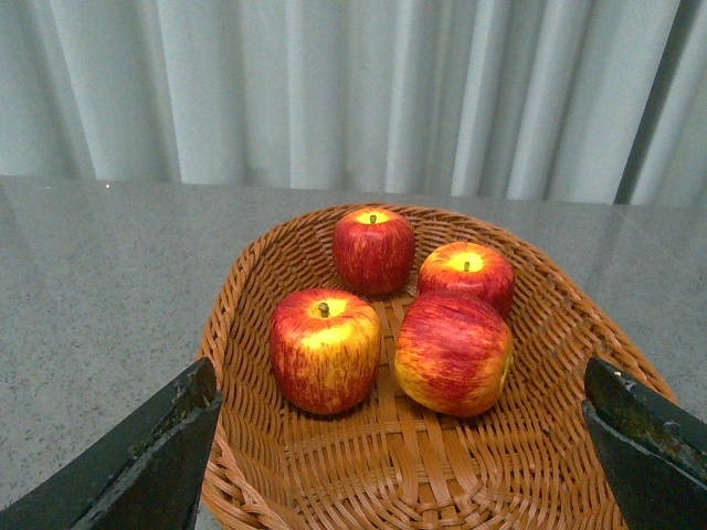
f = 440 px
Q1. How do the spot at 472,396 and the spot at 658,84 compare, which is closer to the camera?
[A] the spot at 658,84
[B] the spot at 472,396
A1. B

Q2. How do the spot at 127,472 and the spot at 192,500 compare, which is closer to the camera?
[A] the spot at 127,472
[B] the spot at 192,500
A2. A

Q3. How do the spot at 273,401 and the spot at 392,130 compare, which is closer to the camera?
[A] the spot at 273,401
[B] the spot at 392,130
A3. A

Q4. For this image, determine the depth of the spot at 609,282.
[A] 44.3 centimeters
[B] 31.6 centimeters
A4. A

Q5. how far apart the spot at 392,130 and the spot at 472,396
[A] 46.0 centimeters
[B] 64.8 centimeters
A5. A

